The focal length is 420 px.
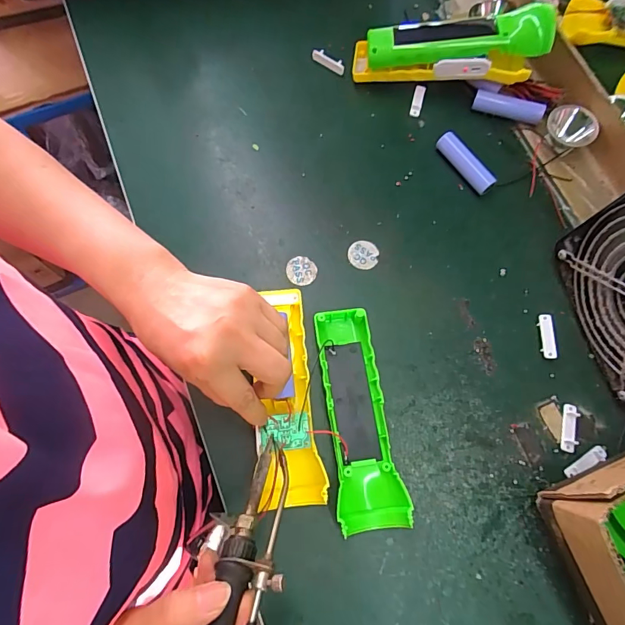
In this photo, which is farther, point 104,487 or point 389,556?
point 389,556

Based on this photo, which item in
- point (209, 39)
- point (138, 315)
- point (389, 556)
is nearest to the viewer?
point (138, 315)

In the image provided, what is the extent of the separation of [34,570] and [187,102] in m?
0.402

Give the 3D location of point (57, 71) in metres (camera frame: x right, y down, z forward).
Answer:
(-0.378, -0.358, 0.620)

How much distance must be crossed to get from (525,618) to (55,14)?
3.050ft

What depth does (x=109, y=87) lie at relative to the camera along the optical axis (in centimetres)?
41.9

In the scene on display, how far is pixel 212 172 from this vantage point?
0.393m

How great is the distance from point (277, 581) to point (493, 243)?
0.317 meters

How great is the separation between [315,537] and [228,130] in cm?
36.6

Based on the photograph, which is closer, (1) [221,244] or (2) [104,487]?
(2) [104,487]

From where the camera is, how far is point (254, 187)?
0.388 m

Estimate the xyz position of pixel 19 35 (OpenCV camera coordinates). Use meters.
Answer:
(-0.453, -0.429, 0.648)

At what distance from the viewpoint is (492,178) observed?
37.8 cm

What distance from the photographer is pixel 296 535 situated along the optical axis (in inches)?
12.00

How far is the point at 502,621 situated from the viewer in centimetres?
29.4

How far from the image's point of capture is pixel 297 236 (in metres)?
0.374

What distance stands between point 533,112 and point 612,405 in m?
0.277

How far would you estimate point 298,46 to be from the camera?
16.98 inches

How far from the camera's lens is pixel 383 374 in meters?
0.341

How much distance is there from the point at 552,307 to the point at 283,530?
0.285 metres

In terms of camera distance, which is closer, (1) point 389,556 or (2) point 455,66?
(1) point 389,556

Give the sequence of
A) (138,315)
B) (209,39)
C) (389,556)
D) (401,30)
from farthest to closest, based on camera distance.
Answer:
(209,39), (401,30), (389,556), (138,315)

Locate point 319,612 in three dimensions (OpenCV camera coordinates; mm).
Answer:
(5, 210, 293)
